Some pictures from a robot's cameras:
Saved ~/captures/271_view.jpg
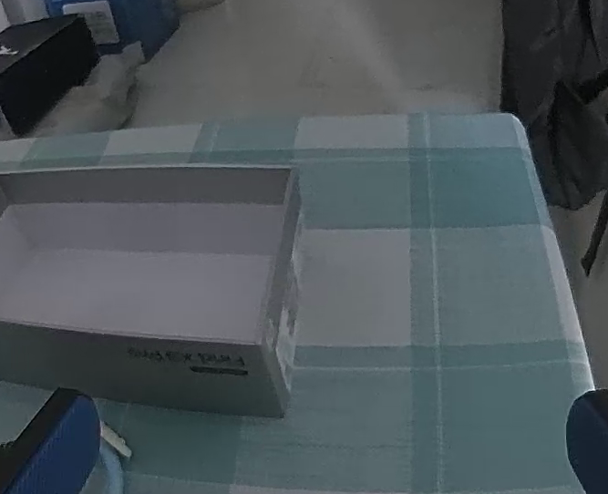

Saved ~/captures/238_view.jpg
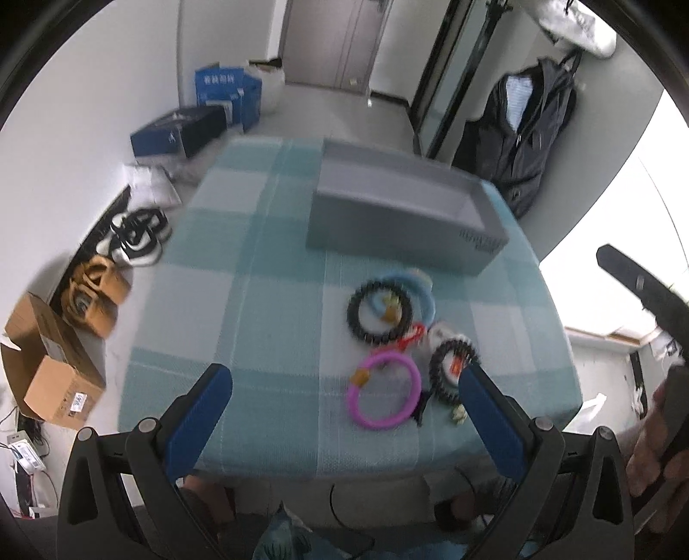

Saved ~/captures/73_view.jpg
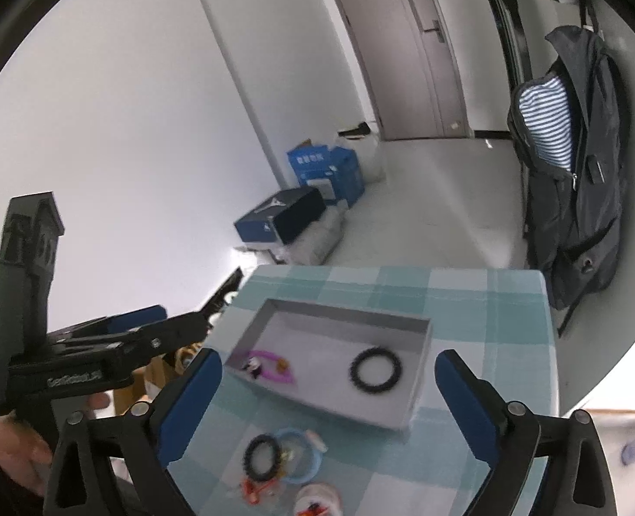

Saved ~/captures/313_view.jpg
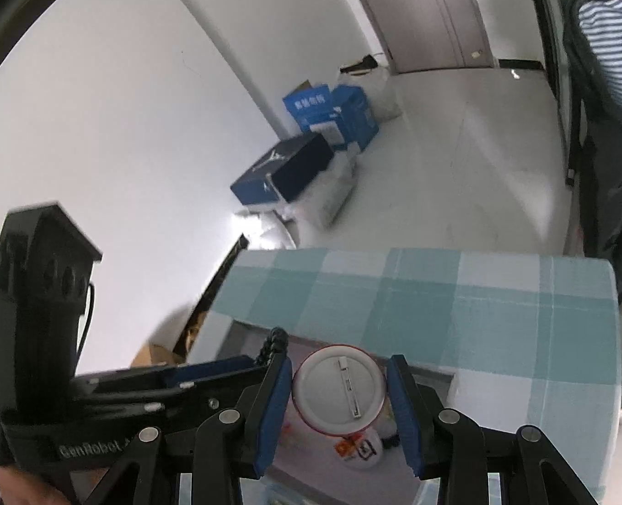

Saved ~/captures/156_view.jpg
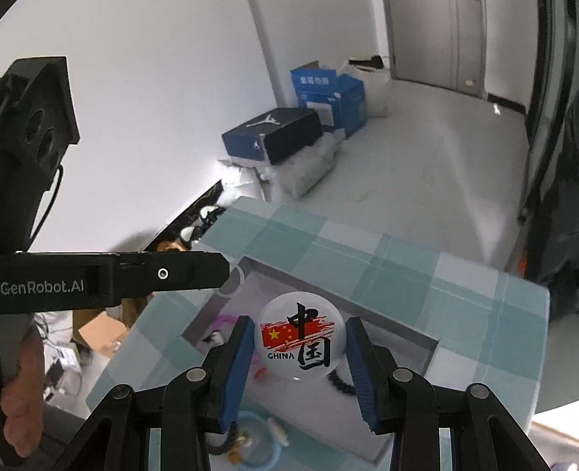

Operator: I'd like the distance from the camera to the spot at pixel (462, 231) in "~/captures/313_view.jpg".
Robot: approximately 74.1 cm
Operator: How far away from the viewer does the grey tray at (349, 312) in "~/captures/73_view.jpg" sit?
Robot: approximately 24.6 cm
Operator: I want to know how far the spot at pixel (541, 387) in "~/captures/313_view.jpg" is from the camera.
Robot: approximately 12.8 cm
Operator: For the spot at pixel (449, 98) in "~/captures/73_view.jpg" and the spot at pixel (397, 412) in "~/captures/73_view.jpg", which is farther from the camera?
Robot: the spot at pixel (449, 98) in "~/captures/73_view.jpg"
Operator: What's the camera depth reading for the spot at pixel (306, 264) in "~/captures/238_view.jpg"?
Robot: approximately 22.1 cm
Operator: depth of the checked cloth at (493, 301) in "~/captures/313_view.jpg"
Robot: approximately 18.7 cm
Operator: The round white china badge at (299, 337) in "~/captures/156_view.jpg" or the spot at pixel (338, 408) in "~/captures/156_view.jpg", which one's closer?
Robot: the round white china badge at (299, 337) in "~/captures/156_view.jpg"
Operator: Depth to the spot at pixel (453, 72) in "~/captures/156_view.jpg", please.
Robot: approximately 154.5 cm
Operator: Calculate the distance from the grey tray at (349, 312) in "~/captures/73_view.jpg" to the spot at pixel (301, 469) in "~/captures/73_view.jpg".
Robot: approximately 15.9 cm
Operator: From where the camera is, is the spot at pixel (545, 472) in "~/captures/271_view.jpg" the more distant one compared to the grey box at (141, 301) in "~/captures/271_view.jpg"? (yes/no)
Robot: no
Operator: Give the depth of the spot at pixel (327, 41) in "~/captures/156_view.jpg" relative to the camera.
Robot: approximately 128.9 cm
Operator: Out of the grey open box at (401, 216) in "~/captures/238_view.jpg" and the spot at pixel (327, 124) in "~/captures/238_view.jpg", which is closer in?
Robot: the grey open box at (401, 216) in "~/captures/238_view.jpg"
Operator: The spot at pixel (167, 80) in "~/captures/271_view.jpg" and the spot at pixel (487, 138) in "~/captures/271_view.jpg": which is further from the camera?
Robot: the spot at pixel (167, 80) in "~/captures/271_view.jpg"
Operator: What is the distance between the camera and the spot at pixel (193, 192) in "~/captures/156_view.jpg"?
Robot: approximately 105.1 cm
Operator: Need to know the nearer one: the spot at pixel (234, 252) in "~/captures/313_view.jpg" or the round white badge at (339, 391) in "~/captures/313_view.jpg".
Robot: the round white badge at (339, 391) in "~/captures/313_view.jpg"
